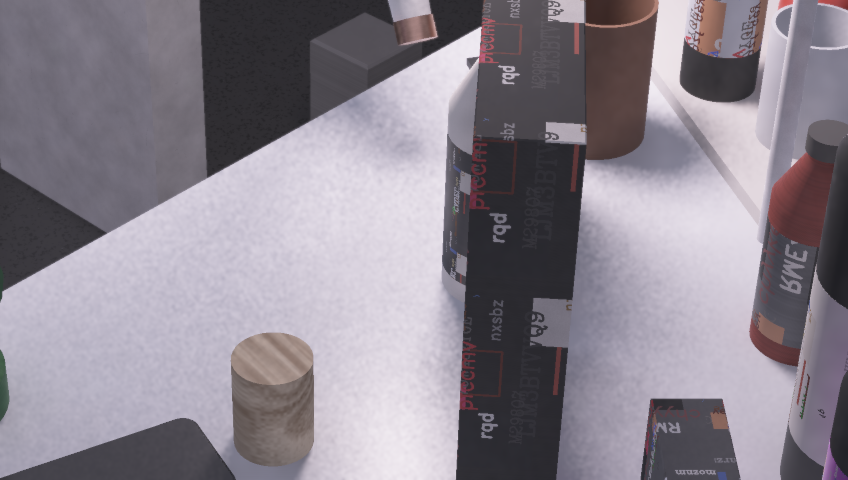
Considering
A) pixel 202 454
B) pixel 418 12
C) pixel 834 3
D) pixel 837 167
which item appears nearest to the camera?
pixel 837 167

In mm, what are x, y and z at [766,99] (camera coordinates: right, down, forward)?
(255, -105, 1477)

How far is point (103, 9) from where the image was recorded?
2450 millimetres

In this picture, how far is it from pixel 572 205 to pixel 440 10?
7.279 ft

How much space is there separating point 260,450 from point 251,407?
1.30 inches

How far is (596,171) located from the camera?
1484 mm

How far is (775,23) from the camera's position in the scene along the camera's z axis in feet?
4.769

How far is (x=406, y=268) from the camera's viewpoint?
1.379m

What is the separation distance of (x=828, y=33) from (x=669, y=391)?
358 mm

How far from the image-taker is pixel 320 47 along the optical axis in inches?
102.35

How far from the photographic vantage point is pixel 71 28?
251.7 cm

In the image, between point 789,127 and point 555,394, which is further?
point 789,127

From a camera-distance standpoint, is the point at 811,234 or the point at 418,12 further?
the point at 418,12

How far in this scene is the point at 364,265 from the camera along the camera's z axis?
1381 mm

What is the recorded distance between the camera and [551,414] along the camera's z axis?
3.578 feet

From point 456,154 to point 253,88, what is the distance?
5.680ft

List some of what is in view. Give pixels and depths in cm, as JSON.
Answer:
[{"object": "bottle", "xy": [793, 246], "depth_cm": 125.4}]

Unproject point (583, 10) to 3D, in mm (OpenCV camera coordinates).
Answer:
(88, -127, 1094)
